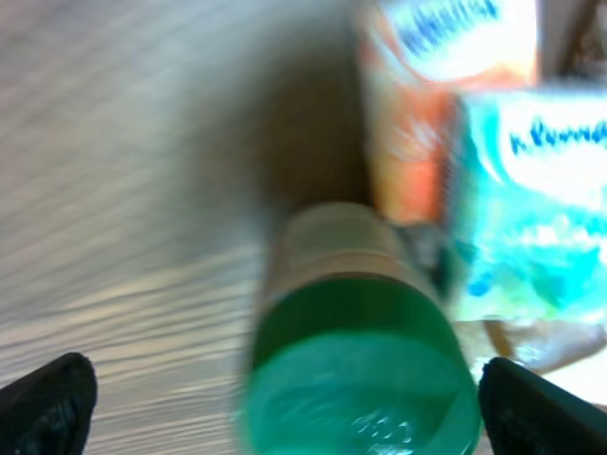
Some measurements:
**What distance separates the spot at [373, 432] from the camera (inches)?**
4.1in

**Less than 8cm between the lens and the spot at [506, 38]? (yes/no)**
No

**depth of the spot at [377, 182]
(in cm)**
14.6cm

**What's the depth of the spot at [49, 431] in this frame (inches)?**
3.1in

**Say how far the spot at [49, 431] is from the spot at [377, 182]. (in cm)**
11.6cm

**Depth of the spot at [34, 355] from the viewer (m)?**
0.206m

